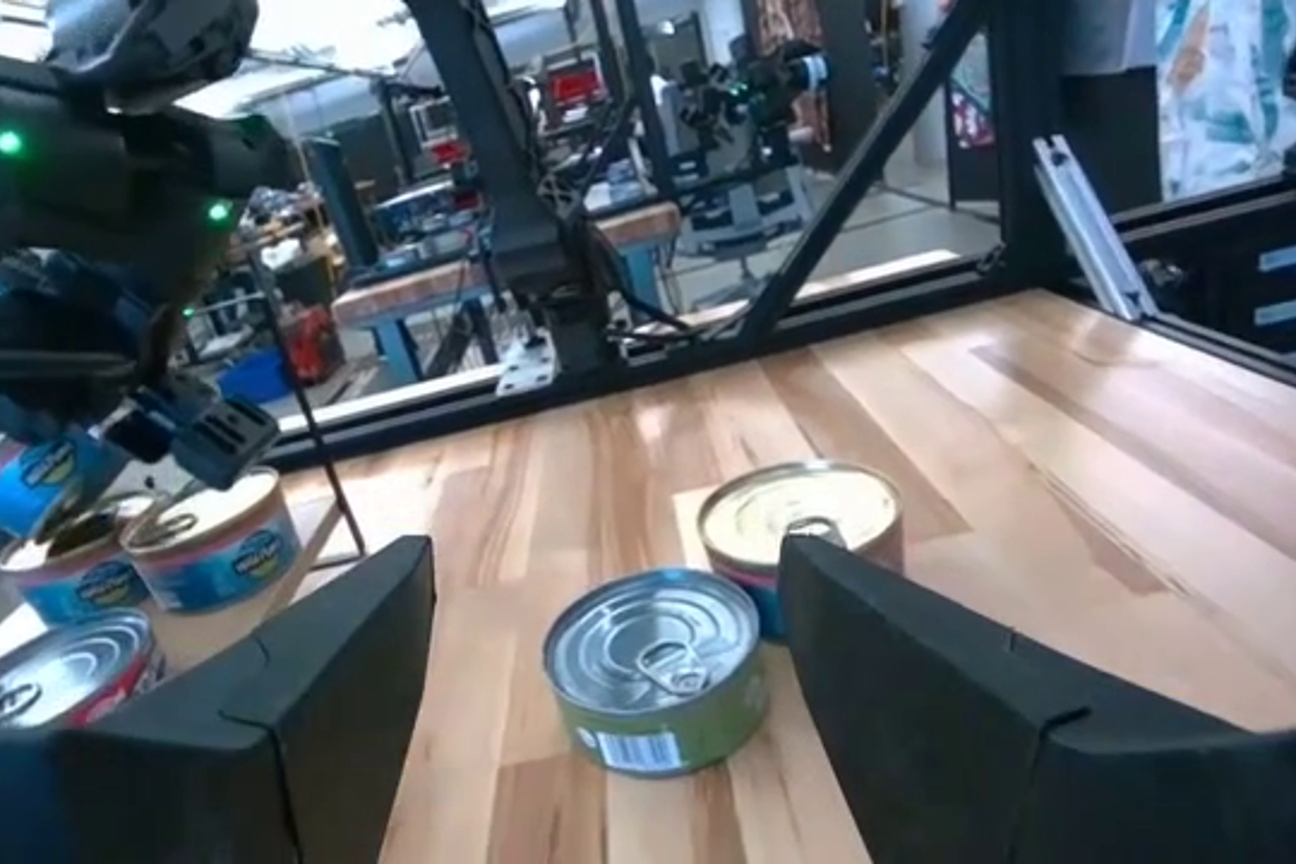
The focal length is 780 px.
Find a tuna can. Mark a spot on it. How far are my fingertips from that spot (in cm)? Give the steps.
Where the fingertips would meet: pixel (617, 575), depth ≈ 11.0 cm
Tuna can: pixel (654, 673), depth ≈ 28.5 cm
Ahead = object depth - fingertip depth = 28.5 - 11.0 = 17.5 cm
Right of the fingertips ≈ 3.0 cm
Down from the fingertips ≈ 6.7 cm
Straight-line distance = √(ahead² + right² + down²) = √(17.5² + 3.0² + 6.7²) = 19.0 cm
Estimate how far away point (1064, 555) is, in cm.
32.6
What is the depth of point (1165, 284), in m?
0.596
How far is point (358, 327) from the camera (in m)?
1.774
